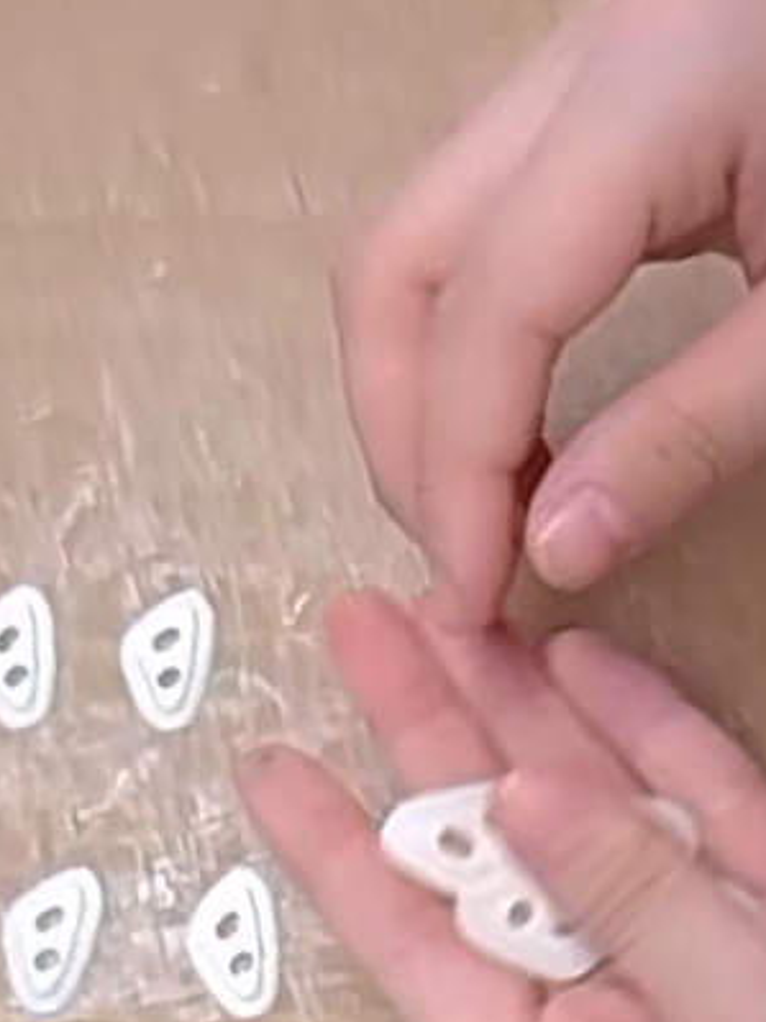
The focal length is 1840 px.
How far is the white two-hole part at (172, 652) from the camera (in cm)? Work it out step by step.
Endpoints: (179, 590), (168, 733)
Real size ~ 2.6 cm
Apparent size = sqrt((179 - 168)**2 + (733 - 590)**2) = 143 px
Distance = focal length * real size / apparent size = 1840 * 2.6 / 143 = 33.5 cm
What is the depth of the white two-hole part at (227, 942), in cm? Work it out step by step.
Endpoints: (238, 865), (238, 1020)
Real size ~ 2.8 cm
Apparent size = 1020 - 865 = 155 px
Distance = focal length * real size / apparent size = 1840 * 2.8 / 155 = 33.2 cm
